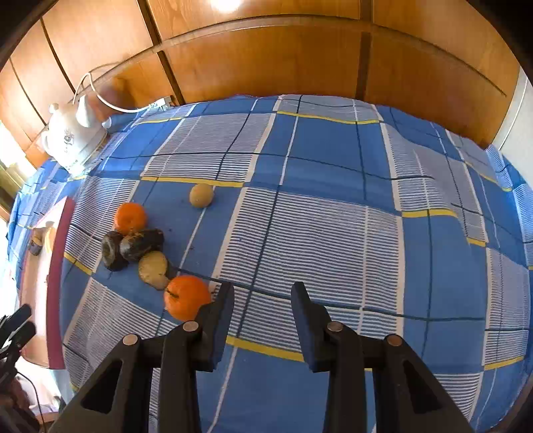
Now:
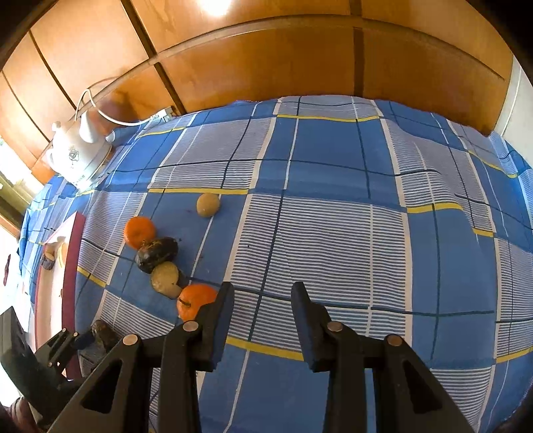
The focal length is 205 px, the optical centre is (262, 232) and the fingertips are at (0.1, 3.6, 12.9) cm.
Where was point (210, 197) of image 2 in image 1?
[204, 188]
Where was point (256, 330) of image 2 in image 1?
[245, 327]
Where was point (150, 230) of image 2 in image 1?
[140, 218]
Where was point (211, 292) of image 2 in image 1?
[200, 285]
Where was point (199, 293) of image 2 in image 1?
[188, 285]
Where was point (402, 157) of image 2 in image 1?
[400, 162]
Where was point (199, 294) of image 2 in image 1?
[187, 287]
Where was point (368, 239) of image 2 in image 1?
[363, 240]
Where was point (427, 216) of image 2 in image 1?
[422, 221]
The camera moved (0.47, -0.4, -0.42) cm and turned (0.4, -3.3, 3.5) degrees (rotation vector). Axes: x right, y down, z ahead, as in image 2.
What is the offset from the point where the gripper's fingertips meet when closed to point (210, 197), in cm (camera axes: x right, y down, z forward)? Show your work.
Same point in image 1: (204, 188)
Lens distortion: small
Without the rotation = (204, 188) rotated by (-0.4, 3.3, -3.5) degrees = (214, 193)
Shift in x = 214 - 210 = 4 px, too small to triangulate
Depth by eye ≈ 22.0 cm
Right of the camera ≈ -5.7 cm
Down from the camera ≈ -3.9 cm
Offset = (right, down, depth) - fingertips = (-5.7, -3.9, 22.0) - (0.1, 3.6, 12.9) = (-5.8, -7.5, 9.1) cm
Between the fingers? no
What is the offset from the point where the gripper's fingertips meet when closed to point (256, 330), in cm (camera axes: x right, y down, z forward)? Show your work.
Same point in image 1: (245, 327)
Lens distortion: small
Without the rotation = (245, 327) rotated by (-0.4, 3.3, -3.5) degrees = (263, 329)
Shift in x = 263 - 256 = 7 px, too small to triangulate
Depth by eye ≈ 15.9 cm
Right of the camera ≈ -0.5 cm
Down from the camera ≈ 8.3 cm
Offset = (right, down, depth) - fingertips = (-0.5, 8.3, 15.9) - (0.1, 3.6, 12.9) = (-0.6, 4.7, 3.0) cm
Between the fingers? no
